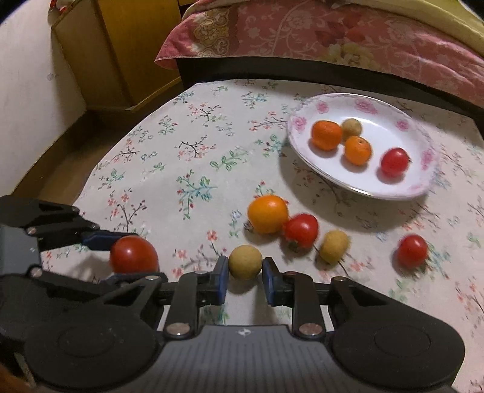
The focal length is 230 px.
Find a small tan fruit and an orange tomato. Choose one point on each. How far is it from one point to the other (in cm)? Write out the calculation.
Small tan fruit: pixel (245, 261), depth: about 13.6 cm
Orange tomato: pixel (267, 214), depth: about 18.0 cm
Difference in the image plane: about 3.4 cm
Depth difference = 18.0 - 13.6 = 4.4 cm
Distance = sqrt(difference in the image plane^2 + depth difference^2) = sqrt(3.4^2 + 4.4^2) = 5.6 cm
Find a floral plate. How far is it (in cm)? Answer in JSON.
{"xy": [390, 124], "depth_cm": 23.9}
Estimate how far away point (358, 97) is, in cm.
25.5
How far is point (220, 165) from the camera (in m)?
0.250
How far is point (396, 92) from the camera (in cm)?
26.6
